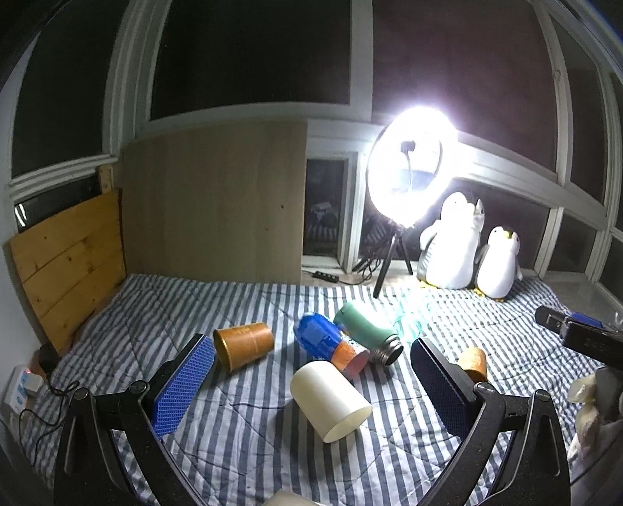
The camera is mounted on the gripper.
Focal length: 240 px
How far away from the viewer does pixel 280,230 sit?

about 0.581 m

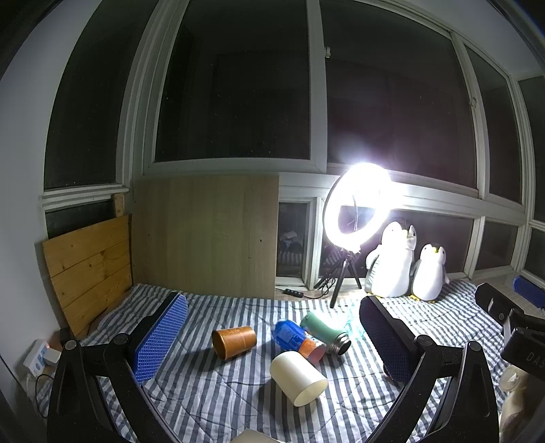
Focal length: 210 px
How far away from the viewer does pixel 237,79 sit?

about 0.643 m

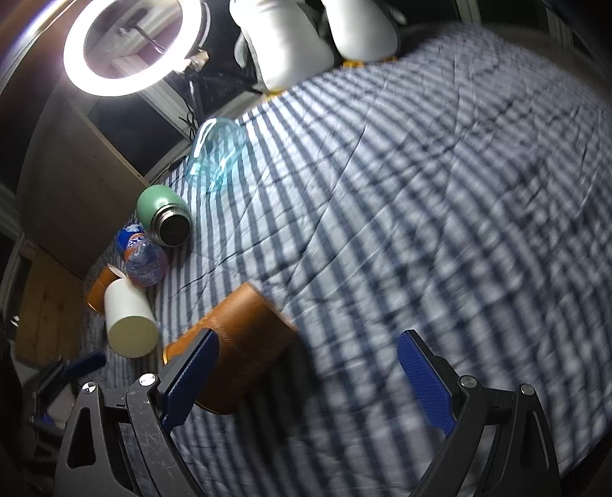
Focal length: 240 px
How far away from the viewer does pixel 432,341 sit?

about 0.141 m

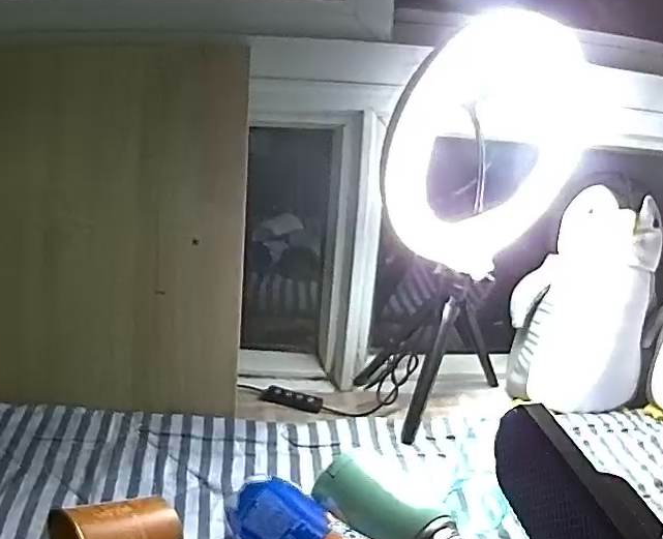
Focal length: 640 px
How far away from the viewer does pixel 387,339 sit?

about 0.855 m

